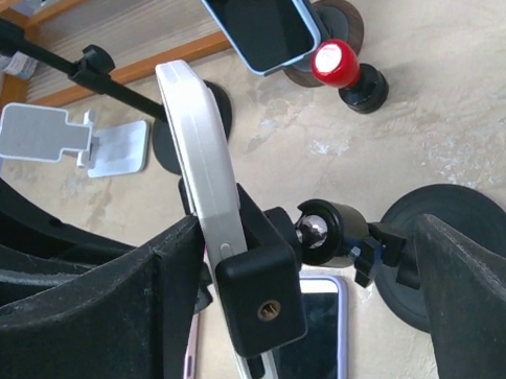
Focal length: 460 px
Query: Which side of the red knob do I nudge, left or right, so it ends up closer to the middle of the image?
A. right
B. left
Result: A
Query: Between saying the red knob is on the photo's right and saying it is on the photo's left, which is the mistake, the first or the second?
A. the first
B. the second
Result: B
